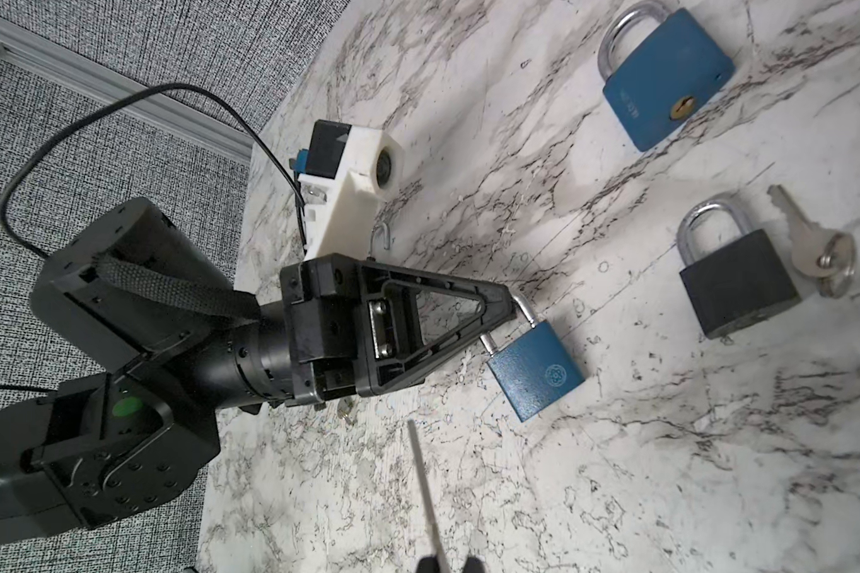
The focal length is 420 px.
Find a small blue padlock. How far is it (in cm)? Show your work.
Pixel: (538, 377)
Endpoints: (493, 373), (555, 333)
Span in pixels = √((555 − 493)² + (373 − 333)²) = 74 px
True span ≈ 3.6 cm
Distance from the camera = focal length × true span ÷ span in pixels = 420 × 3.6 ÷ 74 = 20.4 cm
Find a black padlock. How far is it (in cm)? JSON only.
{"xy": [734, 286], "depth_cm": 15.8}
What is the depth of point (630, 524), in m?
0.183
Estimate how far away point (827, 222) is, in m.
0.149
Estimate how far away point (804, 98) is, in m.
0.160
